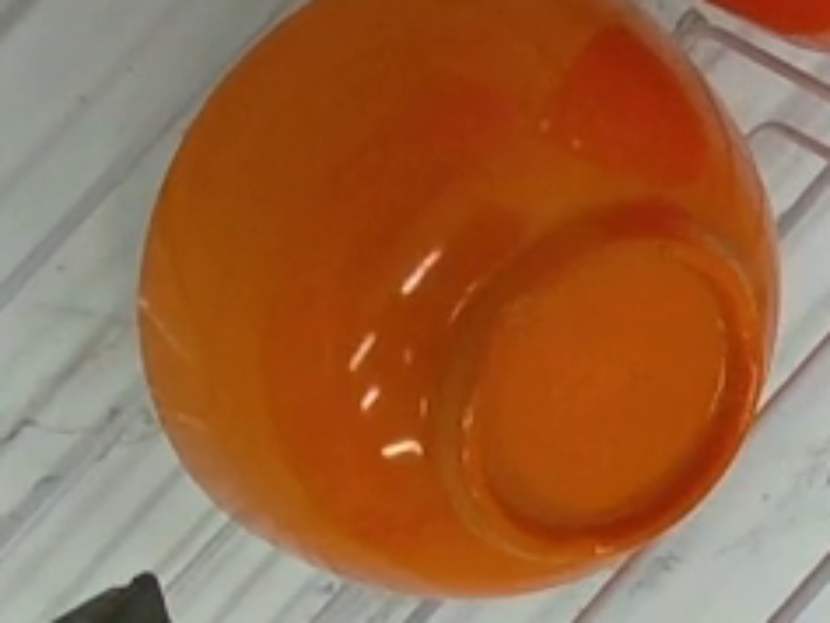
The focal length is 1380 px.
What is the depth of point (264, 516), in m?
0.22
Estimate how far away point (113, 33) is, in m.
0.23
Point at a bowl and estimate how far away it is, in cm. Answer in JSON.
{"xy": [457, 313], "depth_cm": 19.7}
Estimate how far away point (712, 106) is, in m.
0.23
